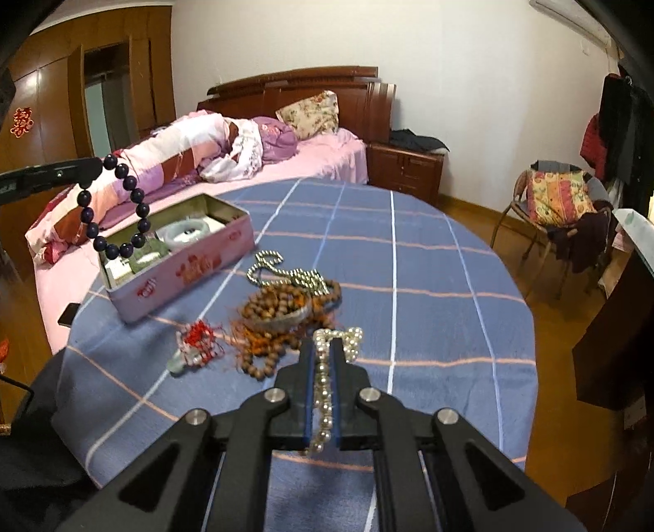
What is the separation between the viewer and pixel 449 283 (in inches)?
10.46

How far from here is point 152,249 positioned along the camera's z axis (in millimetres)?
311

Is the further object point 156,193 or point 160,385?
point 156,193

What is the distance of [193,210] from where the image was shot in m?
0.38

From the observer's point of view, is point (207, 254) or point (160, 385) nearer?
point (160, 385)

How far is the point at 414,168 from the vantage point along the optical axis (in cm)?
155.7

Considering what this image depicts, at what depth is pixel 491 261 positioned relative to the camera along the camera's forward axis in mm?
294

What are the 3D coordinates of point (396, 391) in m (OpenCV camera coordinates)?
(0.053, 0.093, 0.169)

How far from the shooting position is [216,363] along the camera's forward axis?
189mm

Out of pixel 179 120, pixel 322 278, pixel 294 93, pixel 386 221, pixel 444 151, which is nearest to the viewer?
pixel 322 278

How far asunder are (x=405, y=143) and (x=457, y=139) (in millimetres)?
486

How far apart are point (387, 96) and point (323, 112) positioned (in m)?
0.49

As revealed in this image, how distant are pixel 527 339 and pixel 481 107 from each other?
6.549 feet

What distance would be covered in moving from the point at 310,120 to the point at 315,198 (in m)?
1.46

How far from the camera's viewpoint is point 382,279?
0.28 m

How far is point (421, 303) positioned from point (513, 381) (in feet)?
0.40

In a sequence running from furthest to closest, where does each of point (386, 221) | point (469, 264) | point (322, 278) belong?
1. point (386, 221)
2. point (469, 264)
3. point (322, 278)

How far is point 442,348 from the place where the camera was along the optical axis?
0.20 metres

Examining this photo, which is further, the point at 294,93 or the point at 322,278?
the point at 294,93

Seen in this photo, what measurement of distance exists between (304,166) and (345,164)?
30.6 cm

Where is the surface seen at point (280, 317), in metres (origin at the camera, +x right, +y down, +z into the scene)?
(-0.037, 0.040, 0.195)

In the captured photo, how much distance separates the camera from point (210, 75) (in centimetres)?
202.5

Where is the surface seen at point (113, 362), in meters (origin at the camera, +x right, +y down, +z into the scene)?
(-0.207, 0.090, 0.167)
